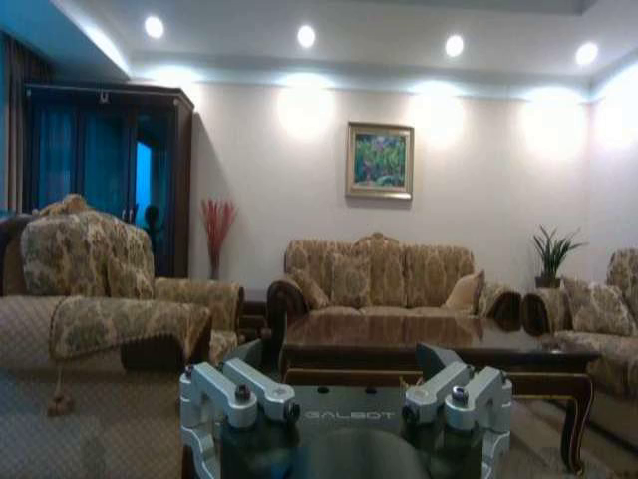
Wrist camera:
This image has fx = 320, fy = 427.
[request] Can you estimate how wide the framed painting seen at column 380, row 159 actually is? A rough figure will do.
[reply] approx. 0.8 m
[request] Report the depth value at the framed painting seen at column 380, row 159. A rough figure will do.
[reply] approx. 3.8 m
